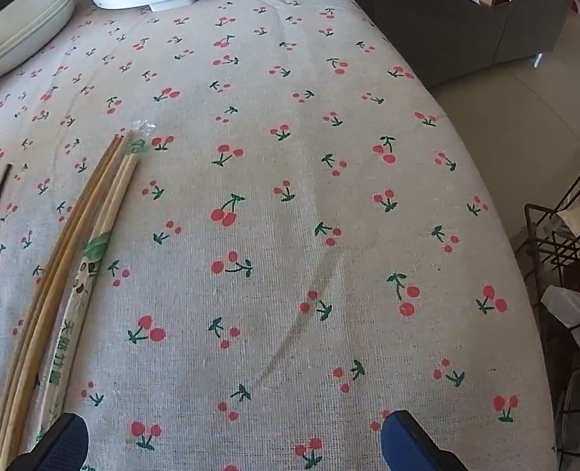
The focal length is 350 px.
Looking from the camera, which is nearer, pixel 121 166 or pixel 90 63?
pixel 121 166

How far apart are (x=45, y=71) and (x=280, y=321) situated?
318 mm

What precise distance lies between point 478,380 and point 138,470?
0.144 meters

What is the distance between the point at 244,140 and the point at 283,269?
78 mm

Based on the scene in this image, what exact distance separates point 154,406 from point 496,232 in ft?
0.571

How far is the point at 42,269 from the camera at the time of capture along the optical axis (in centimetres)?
15.6

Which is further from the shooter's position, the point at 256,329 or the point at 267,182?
the point at 267,182

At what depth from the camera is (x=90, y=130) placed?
20.2cm

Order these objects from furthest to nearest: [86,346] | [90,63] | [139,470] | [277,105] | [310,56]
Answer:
[90,63] → [310,56] → [277,105] → [86,346] → [139,470]

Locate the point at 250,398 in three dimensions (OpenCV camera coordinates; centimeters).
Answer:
(-1.4, 6.1, 12.3)

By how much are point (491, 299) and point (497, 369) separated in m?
0.030

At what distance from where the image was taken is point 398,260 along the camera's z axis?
0.479ft

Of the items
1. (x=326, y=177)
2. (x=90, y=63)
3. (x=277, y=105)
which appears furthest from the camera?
(x=90, y=63)

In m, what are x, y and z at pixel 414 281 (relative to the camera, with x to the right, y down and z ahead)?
(0.052, 0.017, 0.141)

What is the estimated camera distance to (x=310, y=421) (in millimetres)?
118

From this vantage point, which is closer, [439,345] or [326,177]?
[439,345]

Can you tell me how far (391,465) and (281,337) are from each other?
0.064 meters

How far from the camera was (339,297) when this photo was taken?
0.460ft

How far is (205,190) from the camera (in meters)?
0.170

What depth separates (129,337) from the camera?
13.6cm

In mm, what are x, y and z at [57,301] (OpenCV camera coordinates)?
(-114, 28, 145)

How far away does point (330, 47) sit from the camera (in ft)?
0.727

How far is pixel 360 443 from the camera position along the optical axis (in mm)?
112
